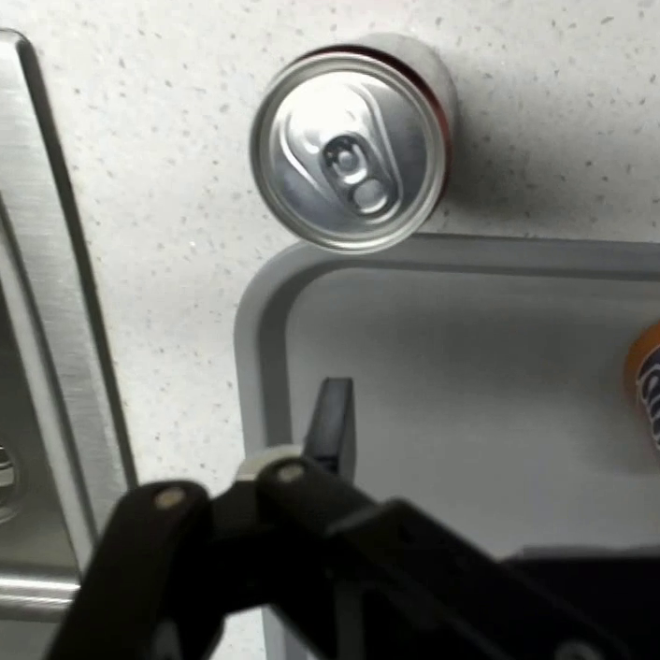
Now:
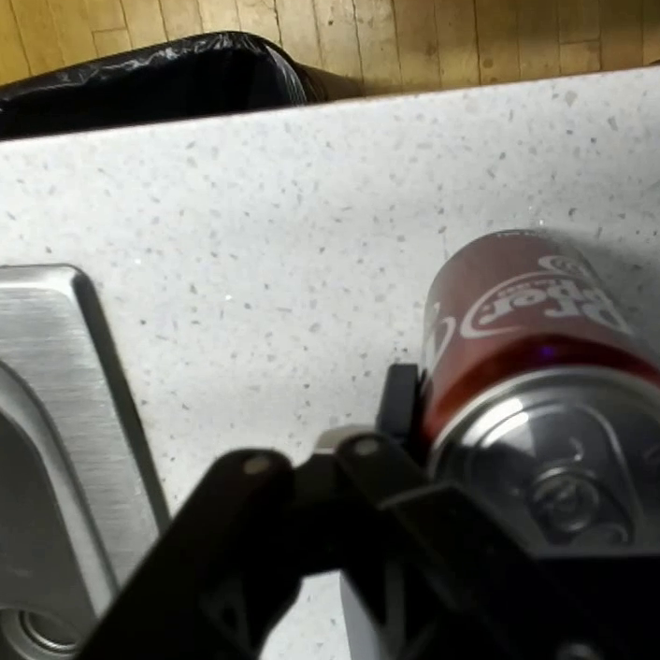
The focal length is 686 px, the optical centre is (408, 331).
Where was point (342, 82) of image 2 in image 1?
out of view
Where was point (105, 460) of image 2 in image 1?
[39, 218]
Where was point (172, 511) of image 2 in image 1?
[96, 273]
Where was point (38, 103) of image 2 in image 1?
out of view
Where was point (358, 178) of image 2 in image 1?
out of view
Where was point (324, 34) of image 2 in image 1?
out of view
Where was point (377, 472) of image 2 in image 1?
on the gripper
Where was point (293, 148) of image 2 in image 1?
out of view
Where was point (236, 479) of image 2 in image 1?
on the gripper
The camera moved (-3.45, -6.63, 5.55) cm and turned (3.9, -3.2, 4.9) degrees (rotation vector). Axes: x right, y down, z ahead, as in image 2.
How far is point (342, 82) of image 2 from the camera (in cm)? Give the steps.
Match in image 1: out of view, so can't triangulate
Depth ≈ 107.8 cm
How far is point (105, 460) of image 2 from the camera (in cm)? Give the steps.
Match in image 1: (39, 218)
Lens distortion: small
Corrected for the turn = (39, 218) rotated by (-3.9, 3.2, -4.9) degrees = (83, 297)
Disparity in y = 297 - 460 = -163 px
Pixels from centre = 297 - 331 = -34 px
Depth = (focal length * move down - pixels from centre * move ahead) / disparity = (686 * (-6.63) - (-34) * 5.55) / (-163) = (-4548.18 - (-188.7)) / (-163) = -4359.48 / (-163) = 26.7 cm
